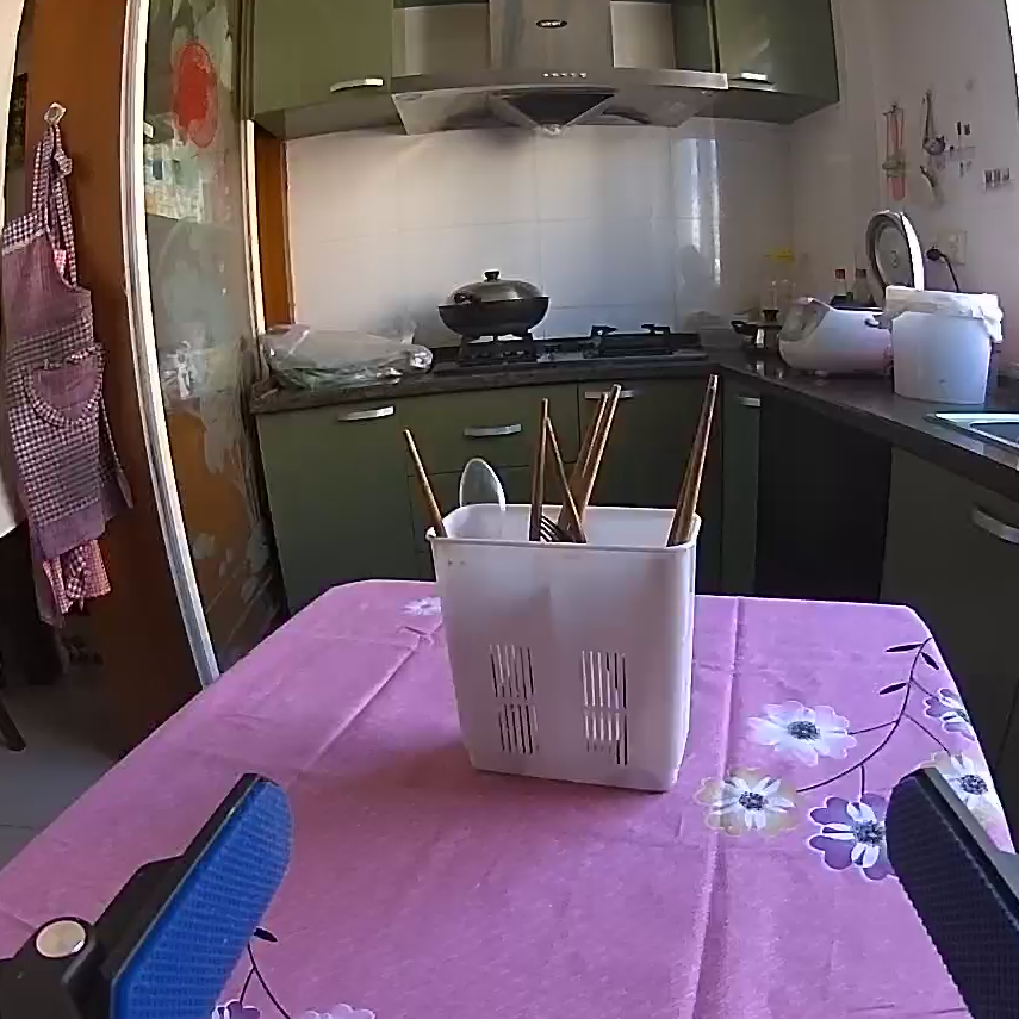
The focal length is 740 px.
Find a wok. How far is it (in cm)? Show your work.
Pixel: (495, 306)
Opposite edges: (438, 313), (546, 297)
Span in the image = sqrt((546 - 438)^2 + (313 - 297)^2) = 109 px
Physical span: about 30.8 cm
Depth = focal length * physical span / span in the image = 740 * 30.8 / 109 = 209.1 cm
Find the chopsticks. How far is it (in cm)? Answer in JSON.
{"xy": [595, 457], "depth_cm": 41.2}
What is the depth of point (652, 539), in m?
0.416
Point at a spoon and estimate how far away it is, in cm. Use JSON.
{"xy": [483, 485], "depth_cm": 44.1}
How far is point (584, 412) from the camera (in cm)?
192.4
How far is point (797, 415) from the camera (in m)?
1.481
